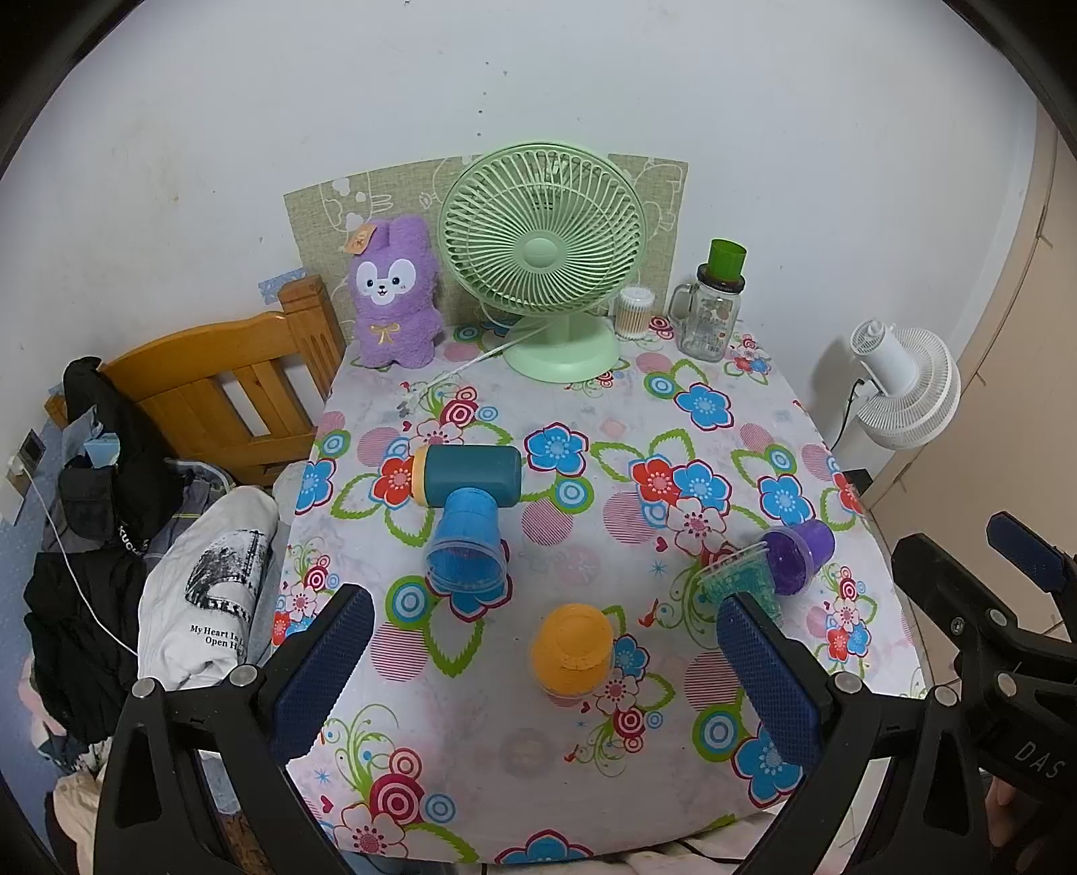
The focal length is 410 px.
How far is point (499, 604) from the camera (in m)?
0.378
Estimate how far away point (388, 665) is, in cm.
33.6
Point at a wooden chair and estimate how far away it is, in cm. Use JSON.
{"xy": [223, 391], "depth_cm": 64.8}
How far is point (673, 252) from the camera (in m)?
0.594
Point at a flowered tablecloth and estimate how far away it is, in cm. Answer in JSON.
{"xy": [606, 431], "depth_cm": 51.0}
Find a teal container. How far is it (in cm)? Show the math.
Location: (472, 475)
Opposite edges: (412, 476), (522, 476)
Apparent span = 522 - 412 = 110 px
Actual span: about 11.2 cm
Depth = focal length * actual span / apparent span = 410 * 11.2 / 110 = 41.7 cm
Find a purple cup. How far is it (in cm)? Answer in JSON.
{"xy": [798, 556], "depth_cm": 32.8}
